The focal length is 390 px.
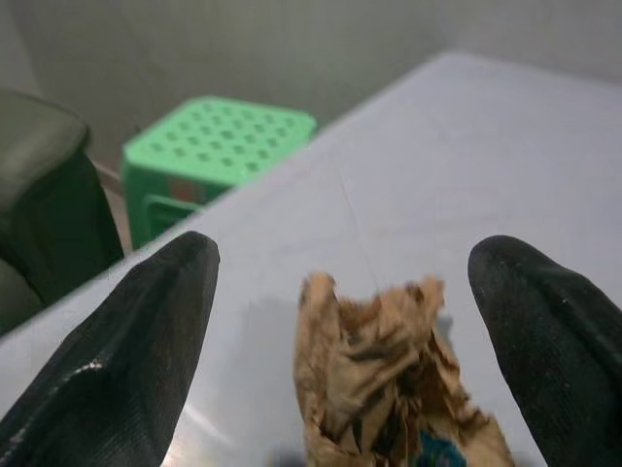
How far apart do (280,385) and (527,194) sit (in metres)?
0.231

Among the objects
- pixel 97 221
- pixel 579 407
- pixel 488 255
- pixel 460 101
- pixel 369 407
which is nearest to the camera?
pixel 579 407

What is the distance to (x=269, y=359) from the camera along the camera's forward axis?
17.1 cm

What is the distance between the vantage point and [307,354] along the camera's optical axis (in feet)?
0.440

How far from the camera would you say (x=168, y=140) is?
612 mm

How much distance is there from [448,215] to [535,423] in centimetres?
19.7

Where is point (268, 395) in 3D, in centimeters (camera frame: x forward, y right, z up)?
(15.9, -1.6, -6.7)

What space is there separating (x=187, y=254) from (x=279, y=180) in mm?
200

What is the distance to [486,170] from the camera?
0.311 metres

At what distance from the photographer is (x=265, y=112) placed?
0.715 m

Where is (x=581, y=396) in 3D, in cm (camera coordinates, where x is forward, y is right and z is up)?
(6.3, 4.4, -2.7)

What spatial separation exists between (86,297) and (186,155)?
0.424 metres

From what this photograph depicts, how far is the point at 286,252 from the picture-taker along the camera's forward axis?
223 millimetres

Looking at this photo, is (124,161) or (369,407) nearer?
(369,407)

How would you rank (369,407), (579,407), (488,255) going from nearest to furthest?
(579,407)
(488,255)
(369,407)

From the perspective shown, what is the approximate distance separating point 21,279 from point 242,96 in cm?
54.3

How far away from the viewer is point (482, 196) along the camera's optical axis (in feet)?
0.924

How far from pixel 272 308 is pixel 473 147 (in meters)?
0.246

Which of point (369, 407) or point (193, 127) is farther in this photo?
point (193, 127)

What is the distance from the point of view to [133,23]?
0.901 meters

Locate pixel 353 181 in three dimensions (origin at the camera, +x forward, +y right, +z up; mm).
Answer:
(285, 32, 35)

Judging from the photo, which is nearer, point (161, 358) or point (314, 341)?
point (161, 358)

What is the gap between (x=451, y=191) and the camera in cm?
28.4
